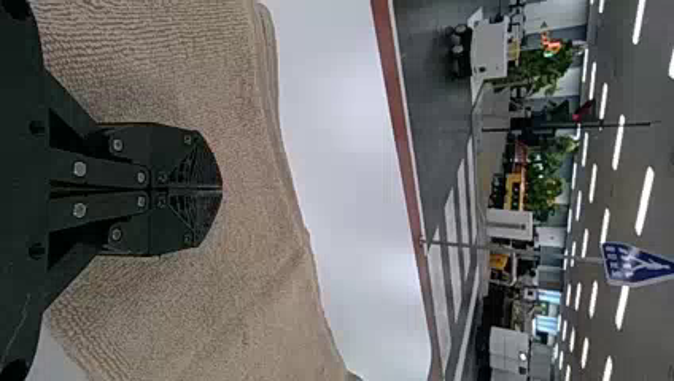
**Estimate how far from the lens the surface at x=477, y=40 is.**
It's 445.8 centimetres away.

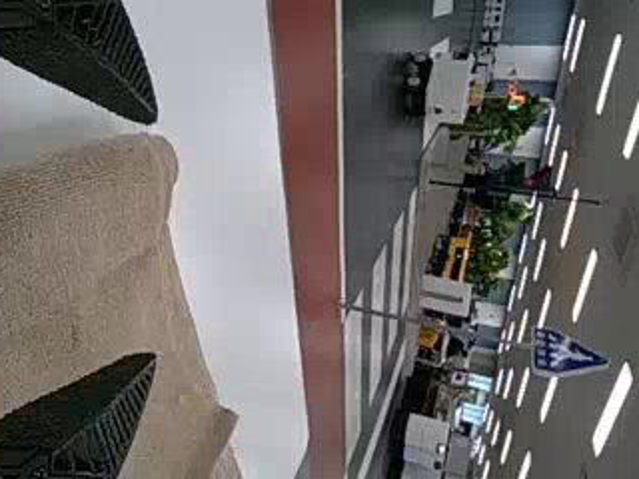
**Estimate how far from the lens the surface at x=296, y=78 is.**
It's 245.0 centimetres away.

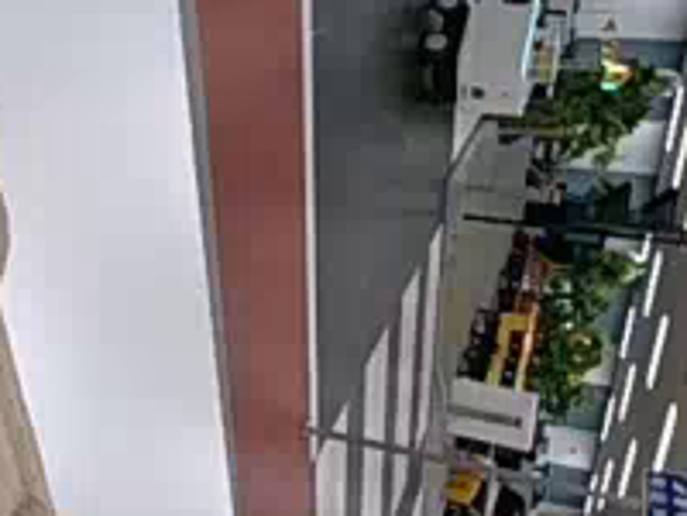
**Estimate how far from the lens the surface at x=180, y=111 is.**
It's 48.1 centimetres away.

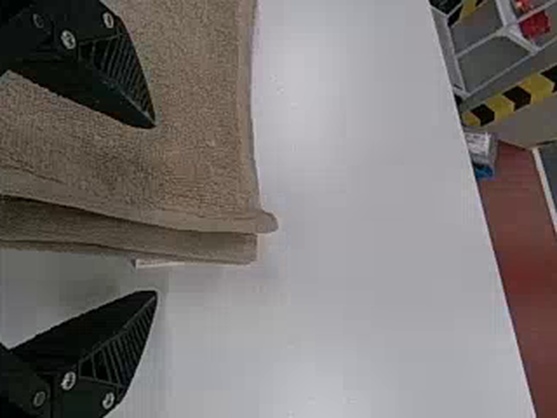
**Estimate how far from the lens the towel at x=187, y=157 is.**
It's 23.0 centimetres away.

